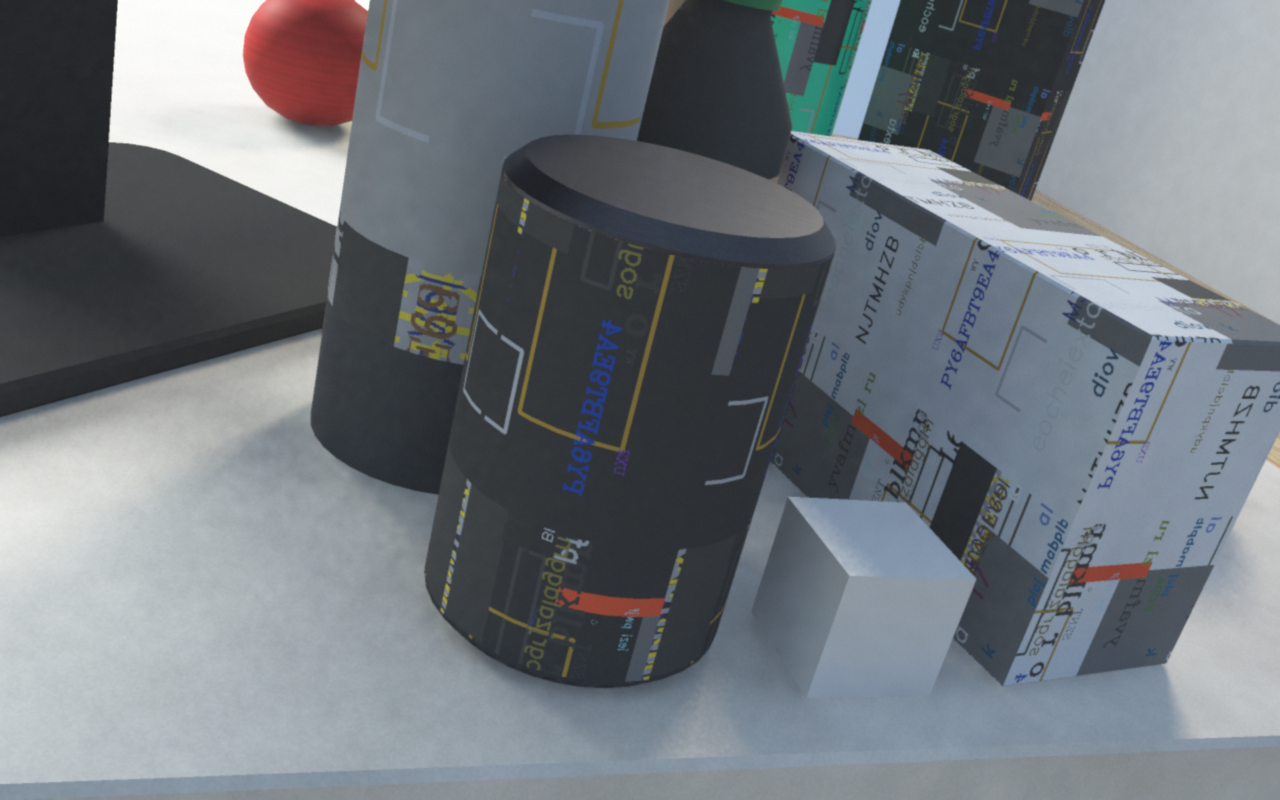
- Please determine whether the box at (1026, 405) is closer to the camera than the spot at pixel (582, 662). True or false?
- false
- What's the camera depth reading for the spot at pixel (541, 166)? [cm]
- about 25.8 cm
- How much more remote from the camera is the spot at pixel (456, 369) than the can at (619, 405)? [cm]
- about 8.0 cm
